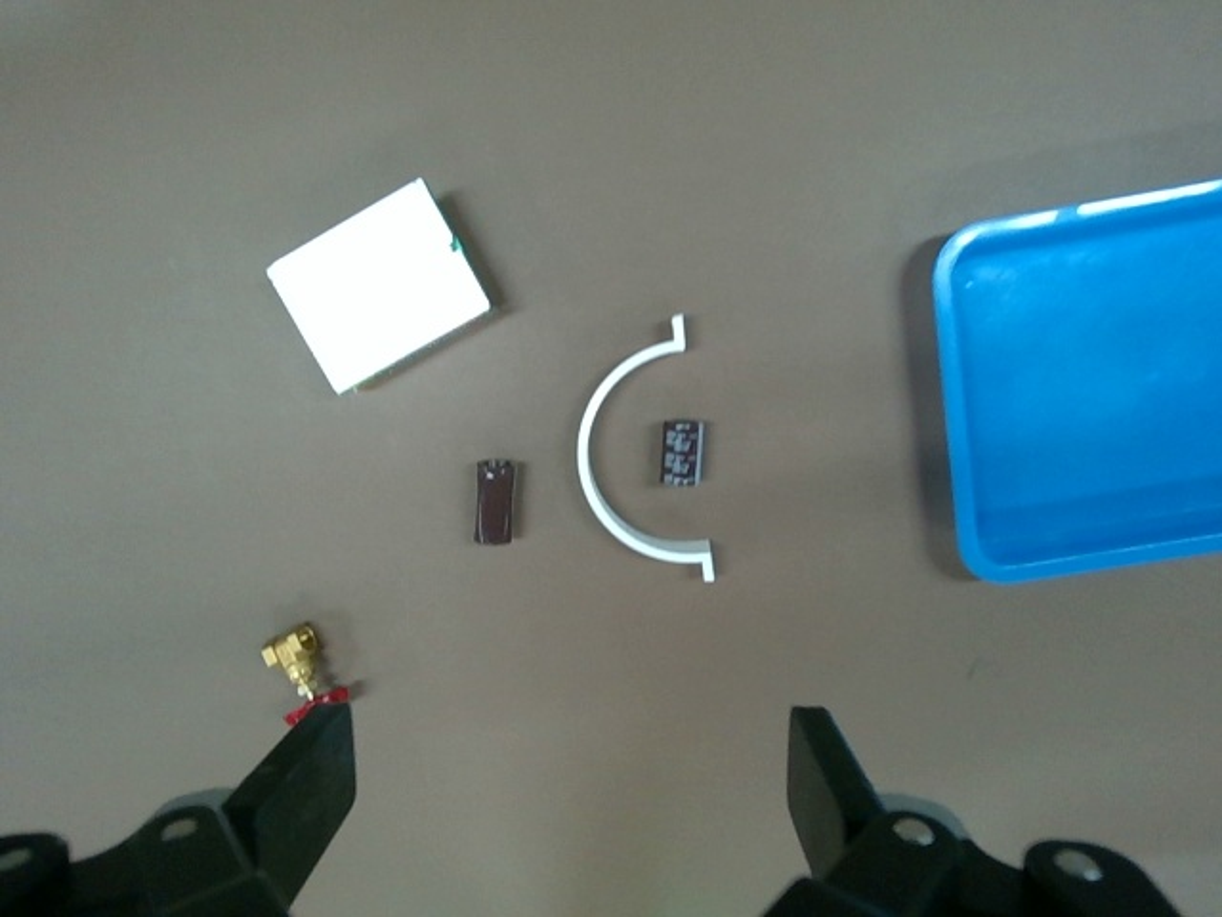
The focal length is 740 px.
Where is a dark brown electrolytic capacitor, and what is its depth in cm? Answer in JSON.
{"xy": [493, 472], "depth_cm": 55.3}
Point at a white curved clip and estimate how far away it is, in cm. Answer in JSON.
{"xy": [676, 553], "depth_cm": 56.3}
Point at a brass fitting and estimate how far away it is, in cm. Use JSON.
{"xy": [291, 650], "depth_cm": 58.5}
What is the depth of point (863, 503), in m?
0.574
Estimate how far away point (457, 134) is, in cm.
53.7
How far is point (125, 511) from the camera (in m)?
0.591
